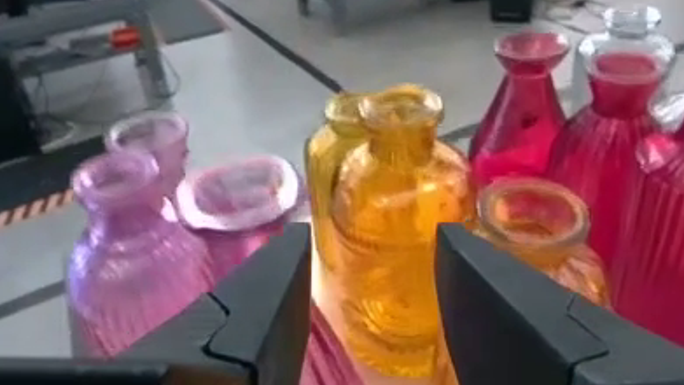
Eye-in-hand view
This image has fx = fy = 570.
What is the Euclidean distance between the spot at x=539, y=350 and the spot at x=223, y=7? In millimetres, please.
4650 millimetres
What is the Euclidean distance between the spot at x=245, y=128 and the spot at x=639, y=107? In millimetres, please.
2532 millimetres
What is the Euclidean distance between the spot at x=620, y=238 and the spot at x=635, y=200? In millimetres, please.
26 millimetres
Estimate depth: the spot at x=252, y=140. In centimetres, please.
260.7 centimetres
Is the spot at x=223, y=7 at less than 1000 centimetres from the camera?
yes
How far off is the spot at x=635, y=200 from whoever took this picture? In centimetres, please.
25.3 centimetres
